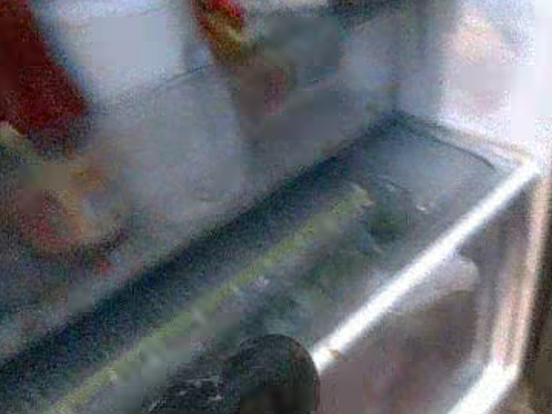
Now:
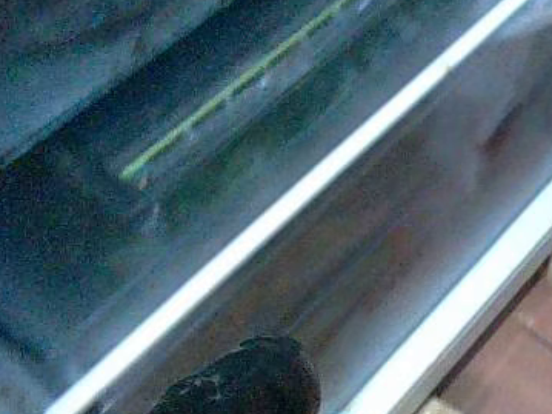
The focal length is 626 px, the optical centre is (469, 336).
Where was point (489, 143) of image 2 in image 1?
[387, 391]
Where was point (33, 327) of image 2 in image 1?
out of view
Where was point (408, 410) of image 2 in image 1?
out of view
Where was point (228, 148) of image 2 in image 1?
out of view
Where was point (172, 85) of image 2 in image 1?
[60, 364]
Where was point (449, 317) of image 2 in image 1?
out of view
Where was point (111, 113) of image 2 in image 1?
out of view
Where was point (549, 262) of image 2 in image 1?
out of view
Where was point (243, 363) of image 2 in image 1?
on the gripper
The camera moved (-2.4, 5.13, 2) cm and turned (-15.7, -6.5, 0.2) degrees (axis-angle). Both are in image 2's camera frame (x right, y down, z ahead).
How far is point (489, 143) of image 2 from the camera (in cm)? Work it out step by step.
Same point in image 1: (387, 391)
Lens distortion: small
Corrected for the turn = (387, 391) rotated by (15.7, 6.5, -0.2) degrees = (458, 218)
Disparity in y = 218 - 143 = 75 px
Pixels from centre = 218 - 336 = -118 px
Depth = (focal length * move down - pixels from centre * move ahead) / disparity = (626 * 5.13 - (-118) * 2) / 75 = (3211.38 - (-236)) / 75 = 3447.38 / 75 = 46.0 cm
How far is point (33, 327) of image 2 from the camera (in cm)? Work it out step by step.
Same point in image 1: out of view, so can't triangulate
Depth by eye: about 26.5 cm
